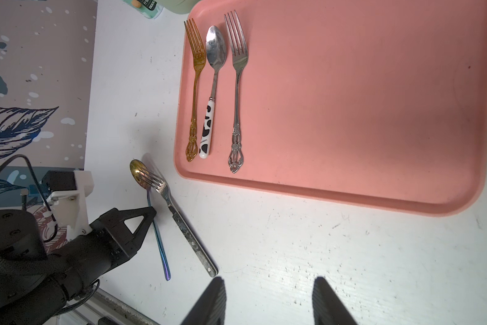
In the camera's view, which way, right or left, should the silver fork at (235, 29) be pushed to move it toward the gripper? Right.
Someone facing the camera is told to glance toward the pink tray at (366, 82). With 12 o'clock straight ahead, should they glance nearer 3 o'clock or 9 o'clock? 9 o'clock.
